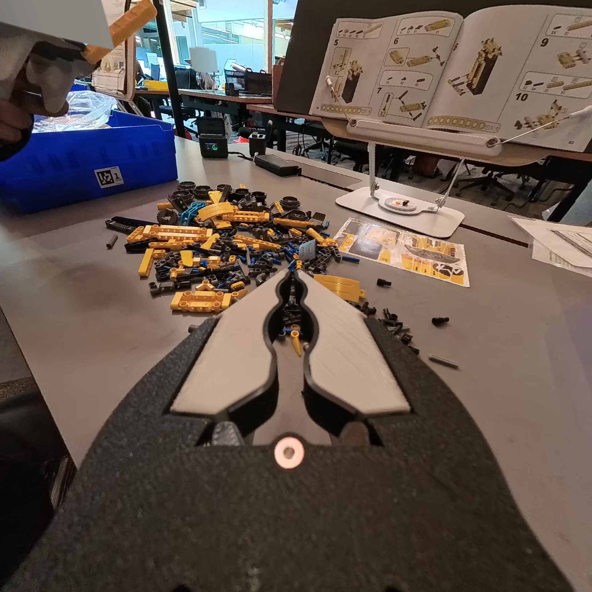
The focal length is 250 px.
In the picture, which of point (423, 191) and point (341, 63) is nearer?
point (341, 63)

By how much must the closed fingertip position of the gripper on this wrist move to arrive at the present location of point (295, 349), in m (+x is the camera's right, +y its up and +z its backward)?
(0.000, -0.061, -0.066)

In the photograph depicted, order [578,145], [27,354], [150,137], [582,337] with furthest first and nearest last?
[150,137], [578,145], [582,337], [27,354]

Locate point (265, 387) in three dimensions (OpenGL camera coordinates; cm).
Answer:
(-0.8, -2.6, -7.0)

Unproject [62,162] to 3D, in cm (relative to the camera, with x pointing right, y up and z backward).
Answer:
(-35.4, 20.2, -37.6)

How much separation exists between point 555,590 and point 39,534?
299mm

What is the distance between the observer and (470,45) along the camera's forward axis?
31.0 centimetres

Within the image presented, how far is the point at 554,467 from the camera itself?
6.42 inches

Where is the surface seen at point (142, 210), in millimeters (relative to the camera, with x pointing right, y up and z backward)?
(-258, 144, -417)

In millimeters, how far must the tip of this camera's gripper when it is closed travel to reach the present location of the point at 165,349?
140

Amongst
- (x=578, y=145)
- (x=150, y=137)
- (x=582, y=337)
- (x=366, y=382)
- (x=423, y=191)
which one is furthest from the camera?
(x=423, y=191)

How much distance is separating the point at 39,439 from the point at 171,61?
5.861 feet

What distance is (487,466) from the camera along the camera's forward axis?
0.176 ft

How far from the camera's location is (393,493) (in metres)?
0.05

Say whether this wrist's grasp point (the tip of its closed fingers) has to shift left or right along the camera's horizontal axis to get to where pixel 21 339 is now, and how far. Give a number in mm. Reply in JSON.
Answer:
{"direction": "left", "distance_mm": 230}

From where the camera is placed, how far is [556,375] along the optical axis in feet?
0.72

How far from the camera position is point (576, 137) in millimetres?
293

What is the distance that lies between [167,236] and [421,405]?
36.2 centimetres

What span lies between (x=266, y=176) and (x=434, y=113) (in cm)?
38.5

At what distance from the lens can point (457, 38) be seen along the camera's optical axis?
0.32m

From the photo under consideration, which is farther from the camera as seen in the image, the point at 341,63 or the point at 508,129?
the point at 341,63

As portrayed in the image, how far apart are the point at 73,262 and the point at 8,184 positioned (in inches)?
7.14

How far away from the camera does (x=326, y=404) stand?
70mm

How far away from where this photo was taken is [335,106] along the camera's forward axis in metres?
0.41

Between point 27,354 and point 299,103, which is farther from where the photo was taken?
point 299,103

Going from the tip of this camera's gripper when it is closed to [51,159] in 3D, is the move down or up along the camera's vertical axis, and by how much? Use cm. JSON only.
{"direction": "up", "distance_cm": 18.6}

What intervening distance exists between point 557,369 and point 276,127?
255.6 cm
